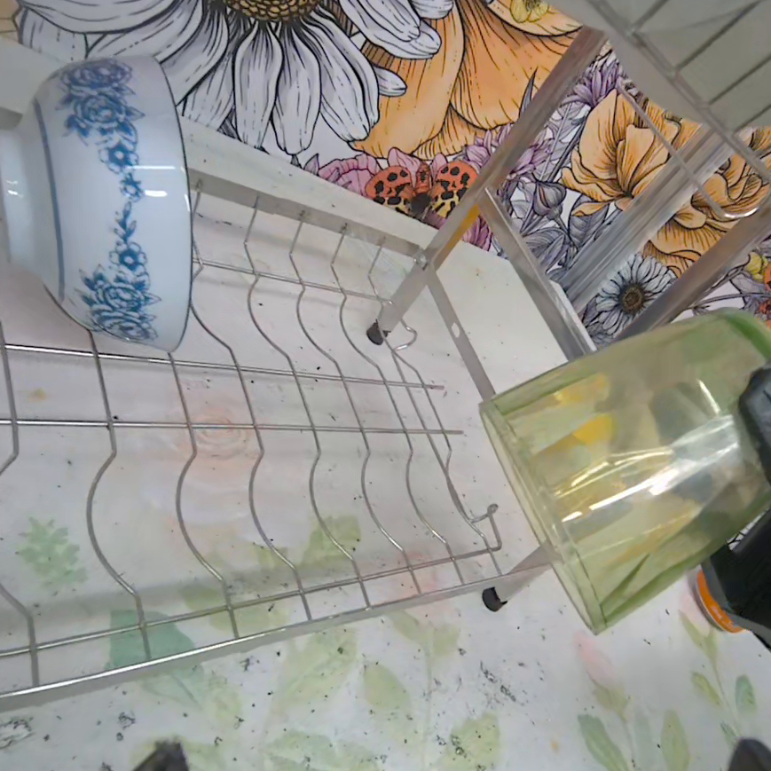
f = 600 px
the blue-and-white bowl distance to camera	22 cm
the tilted green tumbler range from camera	18 cm
true width of the blue-and-white bowl	7 cm
